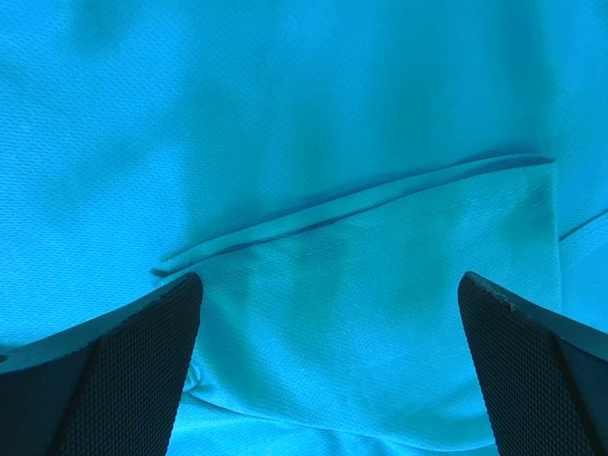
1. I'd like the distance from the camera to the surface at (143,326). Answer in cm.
10.9
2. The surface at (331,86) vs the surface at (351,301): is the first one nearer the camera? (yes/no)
Yes
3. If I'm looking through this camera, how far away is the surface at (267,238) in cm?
16.0
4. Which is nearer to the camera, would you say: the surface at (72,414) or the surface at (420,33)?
surface at (72,414)
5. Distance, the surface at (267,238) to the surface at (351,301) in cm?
4.3
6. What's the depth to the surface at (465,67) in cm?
13.9
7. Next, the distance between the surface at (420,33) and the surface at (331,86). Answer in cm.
3.3
